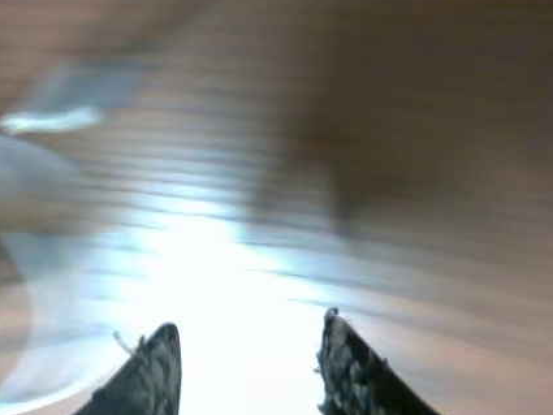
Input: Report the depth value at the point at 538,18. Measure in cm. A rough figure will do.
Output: 11 cm
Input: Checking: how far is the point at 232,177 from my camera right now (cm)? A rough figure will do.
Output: 12 cm
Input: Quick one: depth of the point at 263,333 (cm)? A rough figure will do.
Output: 14 cm
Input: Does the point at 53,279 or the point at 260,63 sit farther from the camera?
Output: the point at 53,279
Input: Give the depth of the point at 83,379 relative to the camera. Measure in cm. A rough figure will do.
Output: 15 cm
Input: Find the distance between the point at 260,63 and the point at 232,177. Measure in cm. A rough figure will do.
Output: 3 cm
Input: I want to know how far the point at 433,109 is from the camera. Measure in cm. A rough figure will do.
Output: 11 cm
